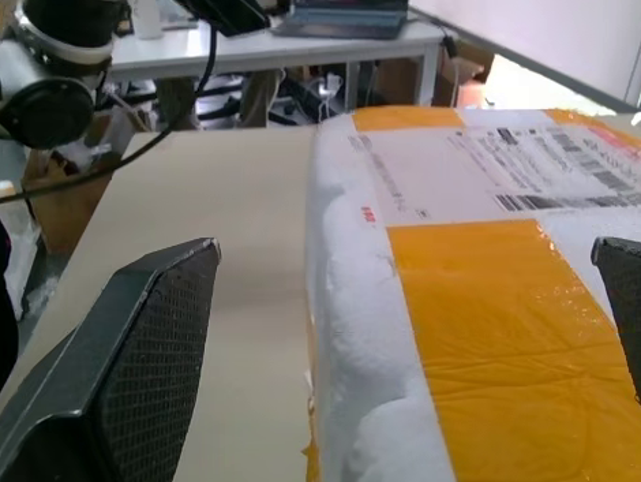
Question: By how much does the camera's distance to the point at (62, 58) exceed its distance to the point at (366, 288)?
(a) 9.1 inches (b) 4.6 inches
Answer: (a) 9.1 inches

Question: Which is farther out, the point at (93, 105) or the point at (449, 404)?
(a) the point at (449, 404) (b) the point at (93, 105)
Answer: (b) the point at (93, 105)

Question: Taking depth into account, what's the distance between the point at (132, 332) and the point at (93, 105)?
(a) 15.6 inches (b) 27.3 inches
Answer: (a) 15.6 inches

